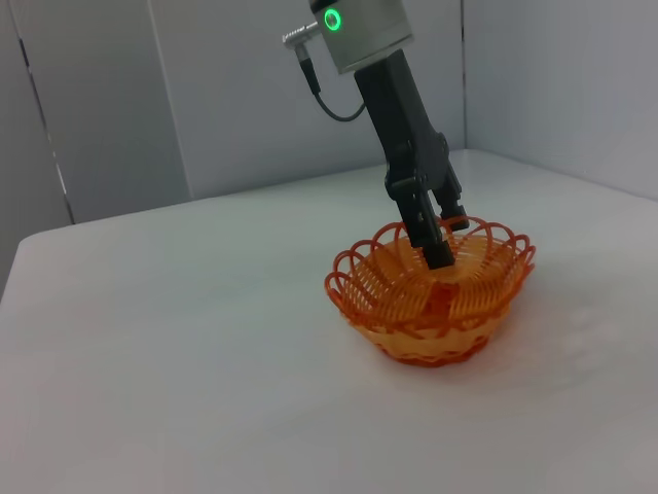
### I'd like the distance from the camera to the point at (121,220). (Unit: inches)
29.6 inches

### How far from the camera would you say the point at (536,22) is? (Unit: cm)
71.8 centimeters

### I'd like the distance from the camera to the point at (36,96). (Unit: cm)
99.7 centimeters

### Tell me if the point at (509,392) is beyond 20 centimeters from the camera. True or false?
true

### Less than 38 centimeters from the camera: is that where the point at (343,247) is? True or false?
false

